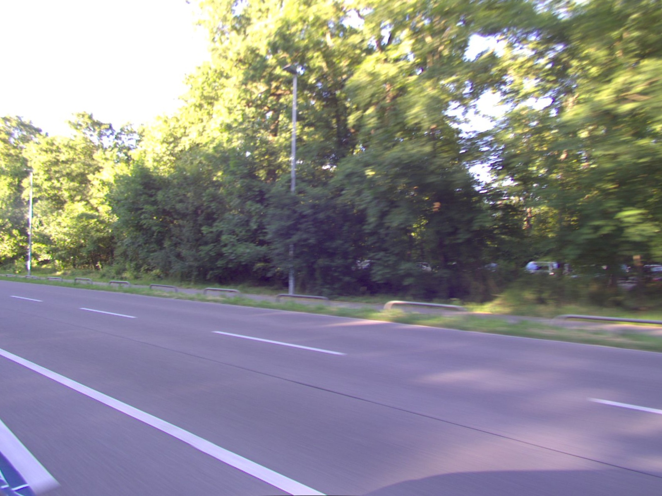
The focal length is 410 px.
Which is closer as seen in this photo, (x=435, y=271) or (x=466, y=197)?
(x=466, y=197)

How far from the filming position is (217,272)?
20123 mm

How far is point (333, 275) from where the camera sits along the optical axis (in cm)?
1484

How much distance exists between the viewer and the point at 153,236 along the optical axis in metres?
23.7

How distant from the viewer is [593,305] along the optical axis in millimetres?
11766

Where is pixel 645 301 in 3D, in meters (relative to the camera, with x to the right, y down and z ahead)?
(11.84, 1.98, 16.11)

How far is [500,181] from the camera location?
42.1 ft

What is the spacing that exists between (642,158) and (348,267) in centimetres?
872

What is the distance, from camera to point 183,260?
73.6 ft

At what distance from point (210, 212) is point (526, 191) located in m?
14.2

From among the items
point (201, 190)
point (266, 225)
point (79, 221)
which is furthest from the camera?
point (79, 221)

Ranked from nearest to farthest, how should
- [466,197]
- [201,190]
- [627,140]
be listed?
[627,140] < [466,197] < [201,190]

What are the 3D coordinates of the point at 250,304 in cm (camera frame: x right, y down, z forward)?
(-240, 163, 1218)

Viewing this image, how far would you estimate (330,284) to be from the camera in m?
15.3

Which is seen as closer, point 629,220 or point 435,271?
point 629,220

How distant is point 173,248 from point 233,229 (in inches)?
244

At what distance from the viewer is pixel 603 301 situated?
12.0 metres

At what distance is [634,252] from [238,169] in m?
13.7

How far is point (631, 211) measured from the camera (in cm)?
910

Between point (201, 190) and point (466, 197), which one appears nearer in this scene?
point (466, 197)

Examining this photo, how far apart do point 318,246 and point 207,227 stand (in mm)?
9324

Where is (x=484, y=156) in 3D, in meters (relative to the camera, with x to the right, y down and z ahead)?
(4.55, -2.63, 12.45)

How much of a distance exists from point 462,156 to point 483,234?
342 centimetres
